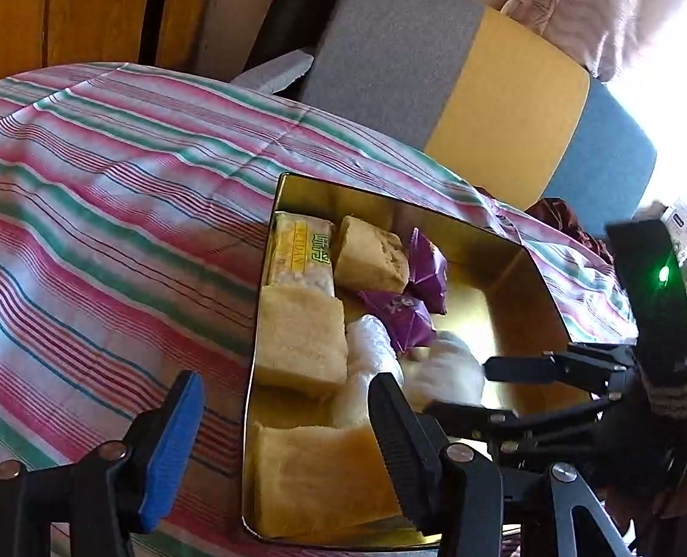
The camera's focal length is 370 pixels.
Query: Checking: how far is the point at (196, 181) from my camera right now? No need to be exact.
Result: 34 cm
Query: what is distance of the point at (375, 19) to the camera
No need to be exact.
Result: 83 cm
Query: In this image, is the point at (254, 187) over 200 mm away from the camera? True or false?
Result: true
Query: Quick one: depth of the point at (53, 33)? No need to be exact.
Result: 48 cm
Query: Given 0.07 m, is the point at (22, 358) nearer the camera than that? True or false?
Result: false
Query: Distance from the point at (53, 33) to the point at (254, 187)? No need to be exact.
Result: 68 cm
